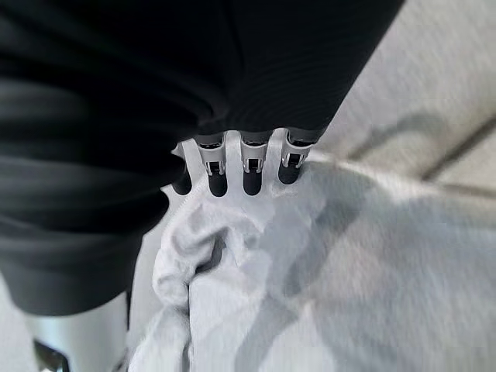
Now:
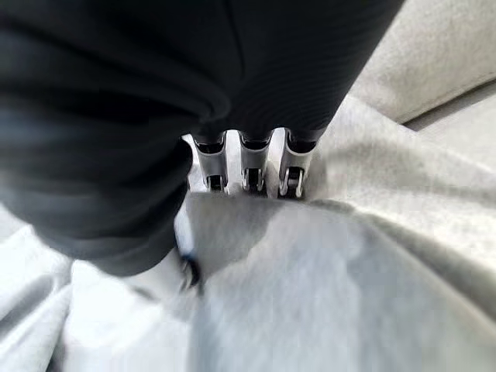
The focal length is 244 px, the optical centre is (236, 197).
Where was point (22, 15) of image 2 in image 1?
on the gripper
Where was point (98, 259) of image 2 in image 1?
on the gripper
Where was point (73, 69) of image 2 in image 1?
on the gripper
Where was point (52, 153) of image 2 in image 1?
on the gripper
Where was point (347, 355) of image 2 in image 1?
out of view
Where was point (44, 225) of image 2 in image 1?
on the gripper
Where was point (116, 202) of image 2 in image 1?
on the gripper
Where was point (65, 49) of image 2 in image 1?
on the gripper
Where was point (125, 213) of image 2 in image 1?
on the gripper
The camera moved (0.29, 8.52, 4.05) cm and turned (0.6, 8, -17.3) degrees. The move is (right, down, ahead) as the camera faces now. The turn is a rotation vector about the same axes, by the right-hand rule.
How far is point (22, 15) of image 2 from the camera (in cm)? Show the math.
In image 1: it moves with the camera, so can't triangulate
Depth by eye ≈ 3.6 cm
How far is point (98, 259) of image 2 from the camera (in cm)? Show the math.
In image 1: it moves with the camera, so can't triangulate
Depth by eye ≈ 7.6 cm
